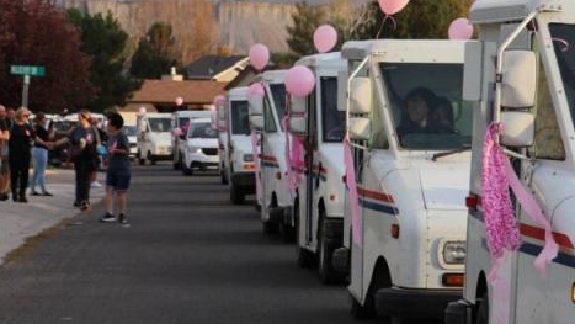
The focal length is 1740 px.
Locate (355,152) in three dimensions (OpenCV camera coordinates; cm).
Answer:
(57, -8, 1465)

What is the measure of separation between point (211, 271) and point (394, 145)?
19.0ft

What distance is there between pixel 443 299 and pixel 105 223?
52.1ft

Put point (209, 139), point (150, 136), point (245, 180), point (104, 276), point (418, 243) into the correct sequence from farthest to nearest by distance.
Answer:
point (150, 136) → point (209, 139) → point (245, 180) → point (104, 276) → point (418, 243)

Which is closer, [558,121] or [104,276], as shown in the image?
[558,121]

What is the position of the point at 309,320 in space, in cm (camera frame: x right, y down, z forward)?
(19, 135, 1471)

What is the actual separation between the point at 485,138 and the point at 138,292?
314 inches

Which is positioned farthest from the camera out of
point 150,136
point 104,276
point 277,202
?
point 150,136

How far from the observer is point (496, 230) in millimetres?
9307

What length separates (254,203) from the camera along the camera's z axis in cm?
3469

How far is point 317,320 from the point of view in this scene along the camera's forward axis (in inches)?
579

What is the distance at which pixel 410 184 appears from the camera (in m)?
13.0

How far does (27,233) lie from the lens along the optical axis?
25.3 metres

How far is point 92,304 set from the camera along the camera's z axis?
15.9 meters

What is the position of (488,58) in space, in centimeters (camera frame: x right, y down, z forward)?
(114, -59, 982)

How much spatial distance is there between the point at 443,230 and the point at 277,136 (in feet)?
38.2

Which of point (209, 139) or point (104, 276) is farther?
point (209, 139)

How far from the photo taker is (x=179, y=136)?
54.8 metres

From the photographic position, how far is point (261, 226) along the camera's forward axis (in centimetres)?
2716

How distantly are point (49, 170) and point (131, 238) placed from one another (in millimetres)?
28078

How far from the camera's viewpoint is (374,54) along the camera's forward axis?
14.6 m

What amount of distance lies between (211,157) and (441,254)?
38539 mm

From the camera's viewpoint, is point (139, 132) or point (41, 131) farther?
point (139, 132)
